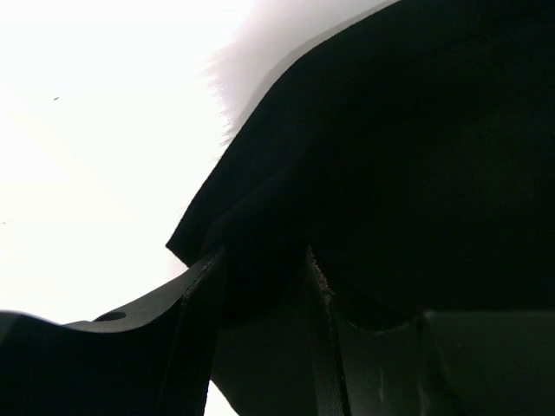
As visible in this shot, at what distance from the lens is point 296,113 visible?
0.437 feet

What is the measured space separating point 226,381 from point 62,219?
0.406ft

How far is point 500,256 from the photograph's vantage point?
16.1cm

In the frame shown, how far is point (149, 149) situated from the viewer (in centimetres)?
15.0

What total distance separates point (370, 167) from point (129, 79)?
10.6cm

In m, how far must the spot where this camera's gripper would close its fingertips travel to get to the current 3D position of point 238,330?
0.053

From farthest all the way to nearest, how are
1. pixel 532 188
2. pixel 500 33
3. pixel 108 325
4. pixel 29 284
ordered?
pixel 29 284 > pixel 532 188 > pixel 500 33 > pixel 108 325

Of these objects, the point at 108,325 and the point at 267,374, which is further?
the point at 267,374

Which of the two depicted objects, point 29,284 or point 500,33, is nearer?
point 500,33

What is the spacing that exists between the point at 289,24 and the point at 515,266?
15.1 centimetres

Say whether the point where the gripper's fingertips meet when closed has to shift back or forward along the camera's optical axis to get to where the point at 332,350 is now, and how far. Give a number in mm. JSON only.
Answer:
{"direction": "back", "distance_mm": 84}

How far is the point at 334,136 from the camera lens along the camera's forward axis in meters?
0.137

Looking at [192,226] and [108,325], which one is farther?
[192,226]

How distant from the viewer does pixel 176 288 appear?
0.308ft

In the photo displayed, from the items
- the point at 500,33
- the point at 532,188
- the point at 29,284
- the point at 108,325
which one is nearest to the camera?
the point at 108,325

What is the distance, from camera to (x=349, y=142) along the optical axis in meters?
0.140

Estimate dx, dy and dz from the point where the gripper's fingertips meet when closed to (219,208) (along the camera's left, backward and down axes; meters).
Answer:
(0.020, -0.002, -0.018)

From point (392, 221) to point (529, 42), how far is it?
8.4 cm

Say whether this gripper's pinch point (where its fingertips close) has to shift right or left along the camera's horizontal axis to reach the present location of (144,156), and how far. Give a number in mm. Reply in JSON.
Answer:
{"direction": "left", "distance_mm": 53}

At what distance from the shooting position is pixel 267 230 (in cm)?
15.0

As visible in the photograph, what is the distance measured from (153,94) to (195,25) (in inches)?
1.26

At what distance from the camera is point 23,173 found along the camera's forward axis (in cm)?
15.7

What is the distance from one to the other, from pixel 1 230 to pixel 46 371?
17.4 centimetres

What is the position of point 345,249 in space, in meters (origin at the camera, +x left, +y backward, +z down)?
(-0.032, -0.161, 0.018)

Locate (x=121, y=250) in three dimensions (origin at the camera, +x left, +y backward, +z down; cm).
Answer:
(7.9, -17.2, 2.0)

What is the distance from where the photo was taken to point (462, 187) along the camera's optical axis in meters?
0.148

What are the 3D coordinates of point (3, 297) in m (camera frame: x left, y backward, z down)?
(0.153, -0.188, 0.048)
